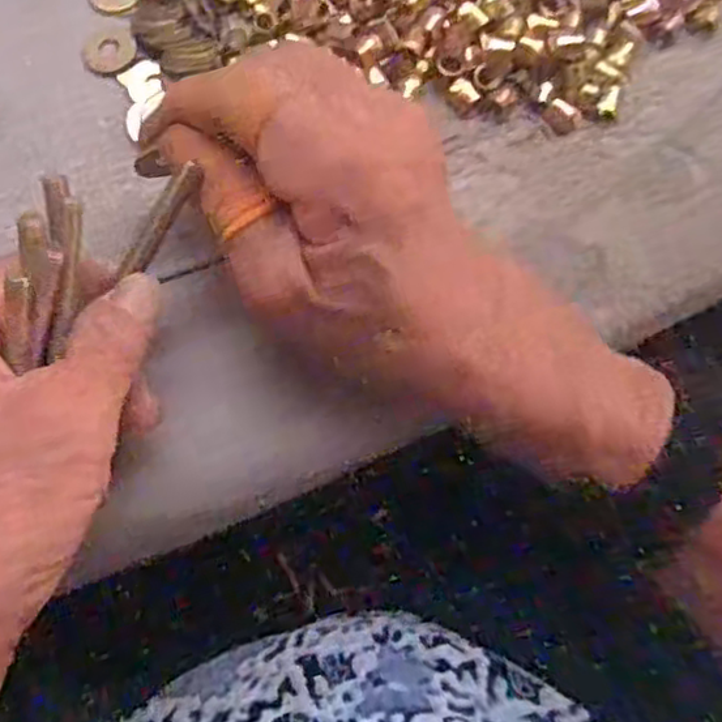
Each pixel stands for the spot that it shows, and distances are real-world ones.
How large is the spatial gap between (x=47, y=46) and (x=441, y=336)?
0.183m

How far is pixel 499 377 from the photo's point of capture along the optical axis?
258 mm

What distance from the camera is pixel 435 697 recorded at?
33.7 cm

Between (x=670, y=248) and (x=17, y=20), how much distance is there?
0.831 feet

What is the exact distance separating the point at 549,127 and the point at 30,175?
0.189m

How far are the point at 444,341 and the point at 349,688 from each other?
162mm

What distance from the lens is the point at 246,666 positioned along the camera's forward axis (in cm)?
35.5

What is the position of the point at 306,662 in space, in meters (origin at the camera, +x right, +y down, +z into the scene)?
(-0.026, 0.116, 0.347)

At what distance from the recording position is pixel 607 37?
0.327 meters

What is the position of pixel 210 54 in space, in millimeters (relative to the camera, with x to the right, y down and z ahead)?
(-56, -114, 293)

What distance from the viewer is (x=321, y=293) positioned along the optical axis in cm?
22.7

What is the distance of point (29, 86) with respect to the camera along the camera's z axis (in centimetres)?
28.5

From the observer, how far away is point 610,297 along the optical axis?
321mm

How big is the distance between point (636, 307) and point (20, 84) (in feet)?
0.773

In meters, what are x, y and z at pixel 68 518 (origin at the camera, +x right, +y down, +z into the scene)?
(-0.071, 0.037, 0.195)

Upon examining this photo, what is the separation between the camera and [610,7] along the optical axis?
12.99 inches

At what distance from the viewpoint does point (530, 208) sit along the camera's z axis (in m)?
0.319
